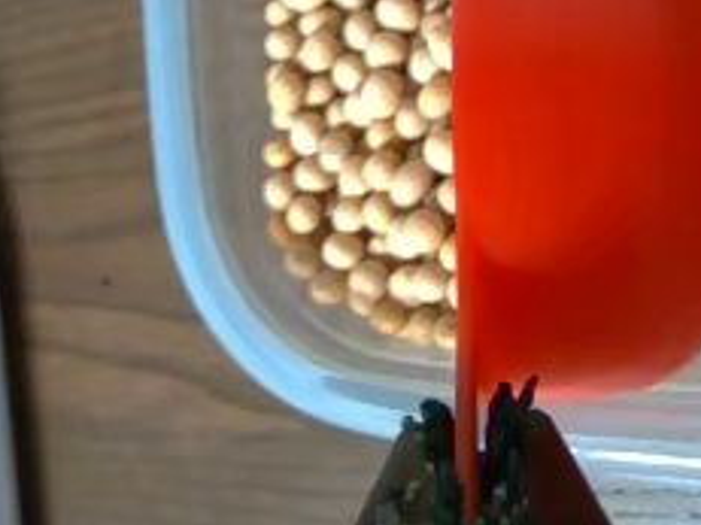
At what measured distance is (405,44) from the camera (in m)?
0.15

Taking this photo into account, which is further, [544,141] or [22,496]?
[22,496]

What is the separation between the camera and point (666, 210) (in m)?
0.10

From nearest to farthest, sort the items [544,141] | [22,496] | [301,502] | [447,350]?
[544,141] → [447,350] → [301,502] → [22,496]

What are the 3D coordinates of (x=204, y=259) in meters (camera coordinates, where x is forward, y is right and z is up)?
(0.159, -0.022, 0.001)

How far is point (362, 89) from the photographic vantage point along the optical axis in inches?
6.20

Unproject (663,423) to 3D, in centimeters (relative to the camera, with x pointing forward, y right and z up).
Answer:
(12.1, 3.9, -2.0)

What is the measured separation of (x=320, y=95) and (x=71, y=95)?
0.14m

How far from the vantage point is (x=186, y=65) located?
0.523ft

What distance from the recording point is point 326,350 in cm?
15.3

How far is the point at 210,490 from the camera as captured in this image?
267 millimetres

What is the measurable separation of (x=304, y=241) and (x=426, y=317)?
0.02 meters

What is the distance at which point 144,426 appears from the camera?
278 millimetres

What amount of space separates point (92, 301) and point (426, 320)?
0.507 ft

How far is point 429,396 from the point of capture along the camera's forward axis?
0.14 m

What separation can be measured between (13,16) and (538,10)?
0.731 ft

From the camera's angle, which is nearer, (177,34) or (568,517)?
(568,517)

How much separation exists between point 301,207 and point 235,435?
112 mm

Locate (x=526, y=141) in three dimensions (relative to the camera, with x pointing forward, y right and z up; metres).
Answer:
(0.104, 0.019, 0.013)

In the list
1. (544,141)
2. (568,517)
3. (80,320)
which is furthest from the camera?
(80,320)

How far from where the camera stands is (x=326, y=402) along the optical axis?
14.9 cm

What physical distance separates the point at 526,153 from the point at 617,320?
21 mm
